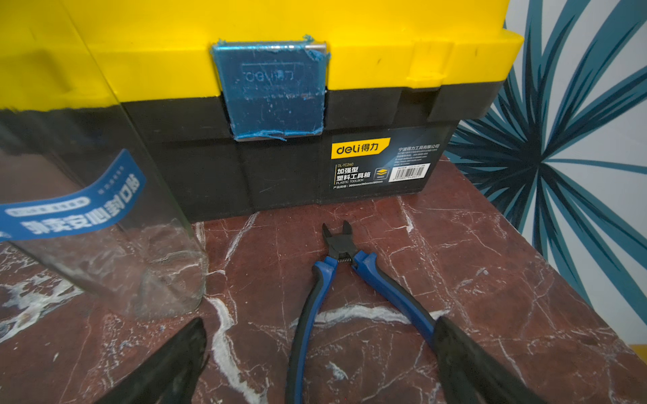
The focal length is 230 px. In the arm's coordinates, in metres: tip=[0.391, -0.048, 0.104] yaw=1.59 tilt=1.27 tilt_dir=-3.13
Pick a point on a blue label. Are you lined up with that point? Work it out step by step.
Blue label: at (69, 209)
Where the gripper would land if lowered vertically: (315, 378)
Offset right in the picture: about -0.103 m
Offset up in the picture: about 0.029 m
Picture right, in the arm's axes = (cos(yaw), sin(yaw)) = (cos(1.59), sin(1.59)) = (-0.019, 1.000)
Picture up, in the arm's axes = (-sin(yaw), cos(yaw)) = (-1.000, -0.019)
Move = offset right * picture right + offset up * picture up = -0.103 * (-0.019, 1.000) + 0.029 * (-1.000, -0.019) = (-0.027, -0.104) m
Target = tip + move = (0.391, -0.048) + (-0.027, -0.104) = (0.364, -0.152) m
Length of the move = sqrt((-0.027)^2 + (-0.104)^2) = 0.107 m
Lined up (within 0.02 m)? 0.107 >= 0.02, so no
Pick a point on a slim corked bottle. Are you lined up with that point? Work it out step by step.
Slim corked bottle: at (157, 273)
Where the gripper would land if lowered vertically: (315, 378)
Offset right in the picture: about -0.099 m
Offset up in the picture: about 0.037 m
Picture right, in the arm's axes = (cos(yaw), sin(yaw)) = (cos(1.59), sin(1.59)) = (-0.019, 1.000)
Picture up, in the arm's axes = (-sin(yaw), cos(yaw)) = (-1.000, -0.019)
Move = offset right * picture right + offset up * picture up = -0.099 * (-0.019, 1.000) + 0.037 * (-1.000, -0.019) = (-0.035, -0.100) m
Target = tip + move = (0.391, -0.048) + (-0.035, -0.100) = (0.356, -0.148) m
Length of the move = sqrt((-0.035)^2 + (-0.100)^2) = 0.106 m
Lined up (within 0.02 m)? 0.106 >= 0.02, so no
